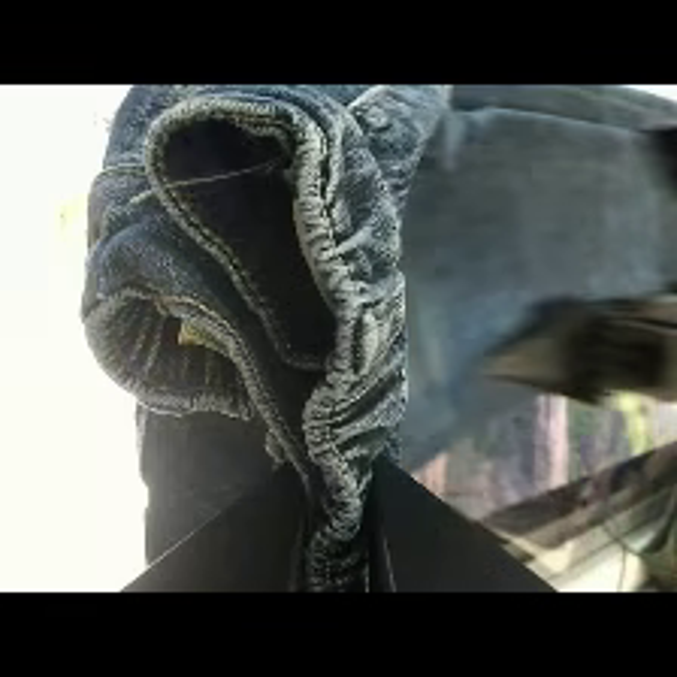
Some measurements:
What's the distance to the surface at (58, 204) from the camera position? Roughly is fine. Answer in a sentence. The camera is 32 centimetres from the surface at (58, 204).
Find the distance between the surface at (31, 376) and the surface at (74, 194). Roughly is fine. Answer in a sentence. My estimate is 8 centimetres.
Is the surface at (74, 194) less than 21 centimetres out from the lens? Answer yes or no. No
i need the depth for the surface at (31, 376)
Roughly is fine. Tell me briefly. Roughly 32 centimetres.
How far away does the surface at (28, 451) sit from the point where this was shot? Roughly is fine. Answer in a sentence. It's about 33 centimetres away.
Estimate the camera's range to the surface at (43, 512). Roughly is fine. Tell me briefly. Maybe 34 centimetres.
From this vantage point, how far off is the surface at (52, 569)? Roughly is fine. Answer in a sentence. That's 34 centimetres.
